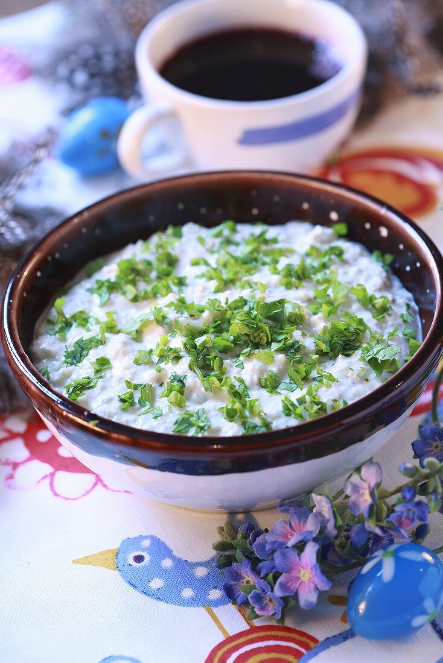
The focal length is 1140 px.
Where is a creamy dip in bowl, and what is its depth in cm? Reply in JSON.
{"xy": [228, 329], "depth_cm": 34.7}
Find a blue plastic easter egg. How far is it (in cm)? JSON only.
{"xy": [93, 136], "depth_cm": 44.4}
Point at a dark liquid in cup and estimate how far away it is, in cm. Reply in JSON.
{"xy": [251, 65], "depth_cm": 46.4}
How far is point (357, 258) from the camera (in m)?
0.380
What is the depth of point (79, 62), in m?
0.493
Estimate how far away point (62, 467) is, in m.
0.363
